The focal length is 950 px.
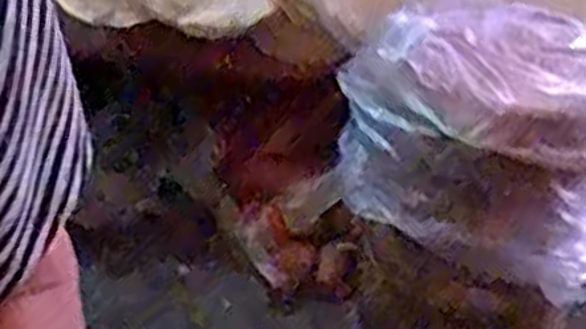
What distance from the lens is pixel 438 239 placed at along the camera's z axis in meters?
1.351

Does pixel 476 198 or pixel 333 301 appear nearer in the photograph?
pixel 476 198

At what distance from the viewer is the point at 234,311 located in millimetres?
1696

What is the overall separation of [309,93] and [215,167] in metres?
0.254

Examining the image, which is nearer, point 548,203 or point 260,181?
point 548,203

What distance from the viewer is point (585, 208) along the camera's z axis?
131.8 cm

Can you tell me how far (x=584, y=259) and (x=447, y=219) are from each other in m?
0.219

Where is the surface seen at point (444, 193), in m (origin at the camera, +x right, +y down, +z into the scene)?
(0.207, 0.039, 1.295)

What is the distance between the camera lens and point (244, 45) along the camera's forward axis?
5.441 ft

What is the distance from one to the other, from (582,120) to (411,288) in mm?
436

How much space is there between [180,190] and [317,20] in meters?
0.417

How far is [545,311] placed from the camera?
1.445 m

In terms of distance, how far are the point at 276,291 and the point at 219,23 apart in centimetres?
47.8

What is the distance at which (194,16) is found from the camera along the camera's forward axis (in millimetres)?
1691

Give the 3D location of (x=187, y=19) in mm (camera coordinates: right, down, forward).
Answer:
(-187, -258, 1691)

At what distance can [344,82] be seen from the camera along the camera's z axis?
140.6cm

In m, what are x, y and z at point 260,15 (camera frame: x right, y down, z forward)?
(-0.055, -0.254, 1.621)

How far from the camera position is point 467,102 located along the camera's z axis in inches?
50.19

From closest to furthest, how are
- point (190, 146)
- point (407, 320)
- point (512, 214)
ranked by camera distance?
1. point (512, 214)
2. point (407, 320)
3. point (190, 146)

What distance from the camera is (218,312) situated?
5.591 ft

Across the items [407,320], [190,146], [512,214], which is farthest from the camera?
[190,146]

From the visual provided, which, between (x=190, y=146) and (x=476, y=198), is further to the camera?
(x=190, y=146)

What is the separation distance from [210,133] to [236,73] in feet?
0.406
